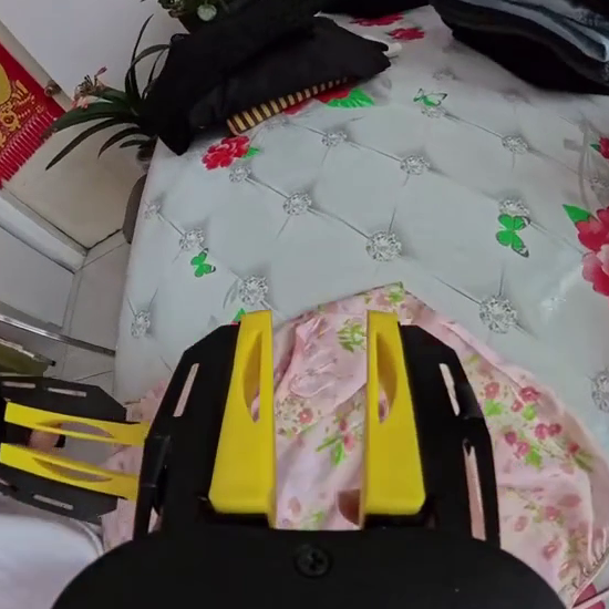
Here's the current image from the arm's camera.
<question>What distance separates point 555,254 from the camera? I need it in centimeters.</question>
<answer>About 26.3 centimeters from the camera.</answer>
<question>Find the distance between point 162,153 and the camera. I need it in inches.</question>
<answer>Approximately 21.8 inches.</answer>
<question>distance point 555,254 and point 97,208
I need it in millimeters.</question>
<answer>I'd say 2552 millimeters.</answer>
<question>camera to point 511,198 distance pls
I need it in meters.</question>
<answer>Somewhere near 0.304 meters.</answer>
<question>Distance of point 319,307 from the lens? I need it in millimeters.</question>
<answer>The depth is 311 millimeters.</answer>
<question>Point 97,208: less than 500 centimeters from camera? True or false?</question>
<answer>True.</answer>
